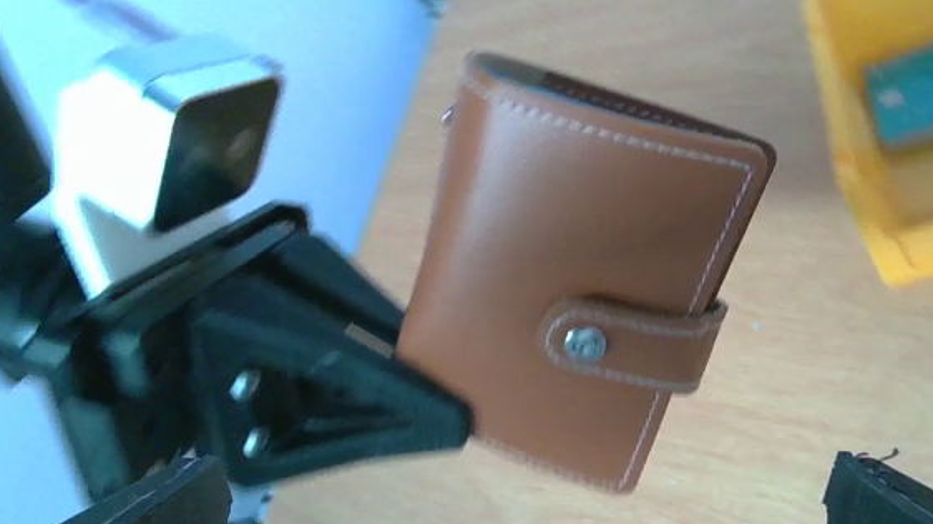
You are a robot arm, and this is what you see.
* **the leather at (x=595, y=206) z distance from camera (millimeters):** 141
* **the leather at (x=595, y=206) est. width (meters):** 0.072
